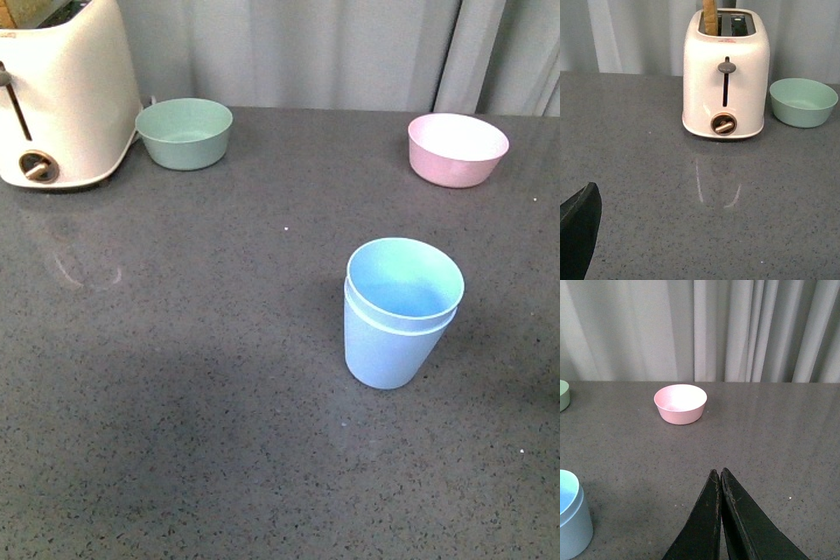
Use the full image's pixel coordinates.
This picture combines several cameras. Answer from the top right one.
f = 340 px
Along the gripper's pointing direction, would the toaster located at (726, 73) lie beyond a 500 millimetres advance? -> No
